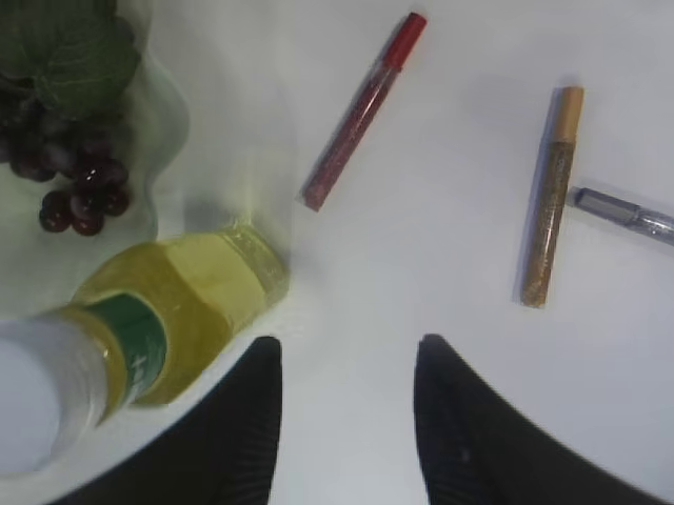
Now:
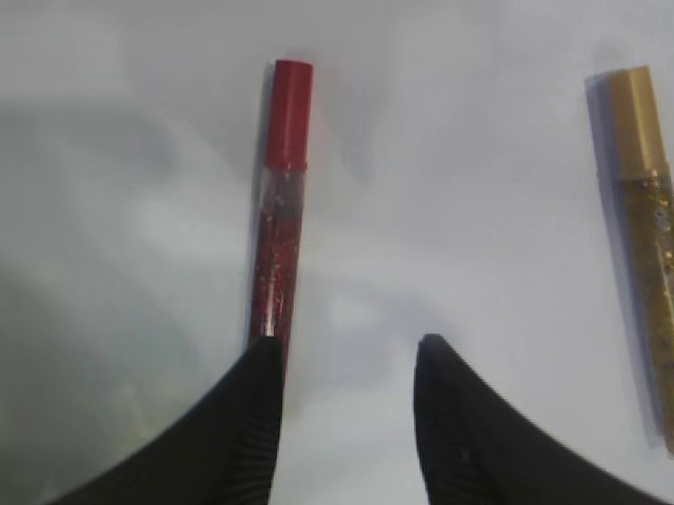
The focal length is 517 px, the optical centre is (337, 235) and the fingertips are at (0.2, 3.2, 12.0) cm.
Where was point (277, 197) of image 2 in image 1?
[380, 78]
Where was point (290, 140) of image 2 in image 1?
[399, 53]
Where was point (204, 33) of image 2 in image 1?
out of view
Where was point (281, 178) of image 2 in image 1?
[387, 68]
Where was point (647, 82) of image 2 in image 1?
[581, 96]
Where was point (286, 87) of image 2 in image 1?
[410, 27]
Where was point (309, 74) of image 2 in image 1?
[423, 24]
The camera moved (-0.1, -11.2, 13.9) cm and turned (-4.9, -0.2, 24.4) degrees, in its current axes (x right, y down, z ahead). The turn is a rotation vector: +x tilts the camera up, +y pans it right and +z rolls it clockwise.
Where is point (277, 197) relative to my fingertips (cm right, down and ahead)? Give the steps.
In image 1: (380, 78)
Lens distortion: small
With the camera's turn undone = (380, 78) rotated by (4.9, 0.2, -24.4) degrees = (303, 25)
Parallax in y = 25 - 197 = -172 px
Pixels from centre = 25 - 235 = -210 px
Depth = (focal length * move down - pixels from centre * move ahead) / parallax = (517 * (-11.2) - (-210) * 13.9) / (-172) = (-5790.4 - (-2919)) / (-172) = -2871.4 / (-172) = 16.7 cm
Right of the camera = (x - centre x) * depth / focal length = (277 - 337) * 16.7 / 517 = -1.9 cm
Down from the camera = (y - centre y) * depth / focal length = (197 - 235) * 16.7 / 517 = -1.2 cm
From the fingertips = (right, down, depth) - fingertips = (-1.9, -1.2, 16.7) - (0.2, 3.2, 12.0) = (-2.1, -4.4, 4.7) cm
Would the fingertips close on that exact spot? no
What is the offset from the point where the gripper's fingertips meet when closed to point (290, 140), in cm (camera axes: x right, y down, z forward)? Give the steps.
In image 1: (399, 53)
Lens distortion: small
With the camera's turn undone = (399, 53) rotated by (4.9, 0.2, -24.4) degrees = (310, -7)
Parallax in y = -7 - 140 = -147 px
Pixels from centre = -7 - 235 = -242 px
Depth = (focal length * move down - pixels from centre * move ahead) / parallax = (517 * (-11.2) - (-242) * 13.9) / (-147) = (-5790.4 - (-3363.8)) / (-147) = -2426.6 / (-147) = 16.5 cm
Right of the camera = (x - centre x) * depth / focal length = (290 - 337) * 16.5 / 517 = -1.5 cm
Down from the camera = (y - centre y) * depth / focal length = (140 - 235) * 16.5 / 517 = -3.0 cm
From the fingertips = (right, down, depth) - fingertips = (-1.5, -3.0, 16.5) - (0.2, 3.2, 12.0) = (-1.7, -6.2, 4.5) cm
Would the fingertips close on that exact spot? no
